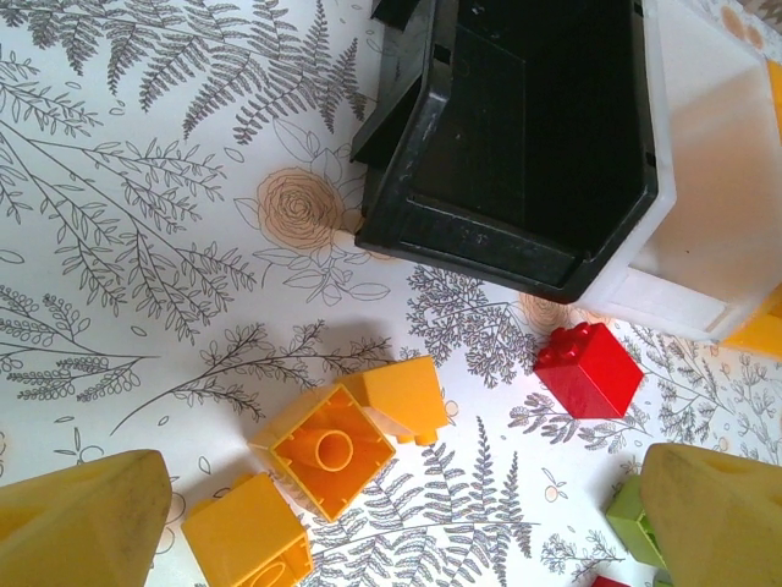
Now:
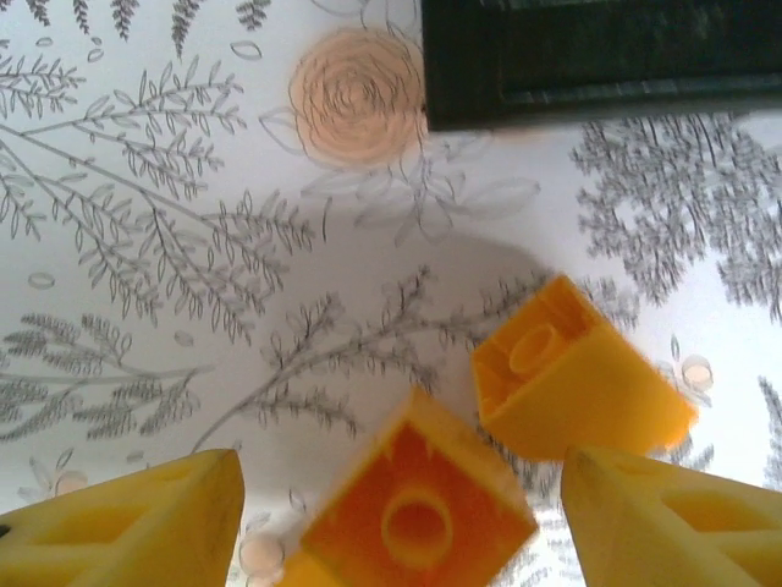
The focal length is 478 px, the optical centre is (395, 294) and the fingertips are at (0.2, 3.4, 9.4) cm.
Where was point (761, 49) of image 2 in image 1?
[497, 257]
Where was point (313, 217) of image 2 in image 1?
[257, 271]
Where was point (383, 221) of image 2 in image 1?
[301, 286]
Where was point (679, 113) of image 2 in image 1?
[459, 273]
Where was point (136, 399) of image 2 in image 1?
[81, 370]
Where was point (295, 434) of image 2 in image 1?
[214, 414]
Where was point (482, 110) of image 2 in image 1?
[388, 244]
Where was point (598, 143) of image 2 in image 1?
[420, 276]
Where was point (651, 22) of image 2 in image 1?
[462, 230]
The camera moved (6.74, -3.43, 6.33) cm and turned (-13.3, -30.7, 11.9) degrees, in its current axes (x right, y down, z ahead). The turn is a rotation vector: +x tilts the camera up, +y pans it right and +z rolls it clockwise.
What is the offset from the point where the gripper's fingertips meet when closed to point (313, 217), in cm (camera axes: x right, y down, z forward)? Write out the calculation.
In image 1: (257, 271)
Lens distortion: small
With the camera's turn undone = (257, 271) rotated by (13.3, 30.7, -11.9) degrees = (504, 158)
Disparity in x = 504 - 313 = 191 px
Pixels from centre = 504 - 395 = 109 px
Depth = (focal length · move right - pixels from centre · move ahead) / disparity = (478 · 6.74 - 109 · 6.33) / 191 = (3221.72 - 689.97) / 191 = 2531.75 / 191 = 13.3 cm
Right of the camera = (x - centre x) · depth / focal length = (313 - 395) · 13.3 / 478 = -2.3 cm
Down from the camera = (y - centre y) · depth / focal length = (217 - 294) · 13.3 / 478 = -2.1 cm
Offset = (right, down, depth) - fingertips = (-2.3, -2.1, 13.3) - (0.2, 3.4, 9.4) = (-2.5, -5.5, 3.9) cm
Is that point where the fingertips would close? no
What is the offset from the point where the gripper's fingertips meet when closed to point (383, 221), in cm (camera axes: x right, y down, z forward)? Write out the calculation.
In image 1: (301, 286)
Lens distortion: small
With the camera's turn undone = (301, 286) rotated by (13.3, 30.7, -11.9) degrees = (553, 161)
Disparity in x = 553 - 383 = 170 px
Pixels from centre = 553 - 395 = 158 px
Depth = (focal length · move right - pixels from centre · move ahead) / disparity = (478 · 6.74 - 158 · 6.33) / 170 = (3221.72 - 1000.14) / 170 = 2221.58 / 170 = 13.1 cm
Right of the camera = (x - centre x) · depth / focal length = (383 - 395) · 13.1 / 478 = -0.3 cm
Down from the camera = (y - centre y) · depth / focal length = (221 - 294) · 13.1 / 478 = -2.0 cm
Offset = (right, down, depth) - fingertips = (-0.3, -2.0, 13.1) - (0.2, 3.4, 9.4) = (-0.5, -5.4, 3.7) cm
Is that point where the fingertips would close? no
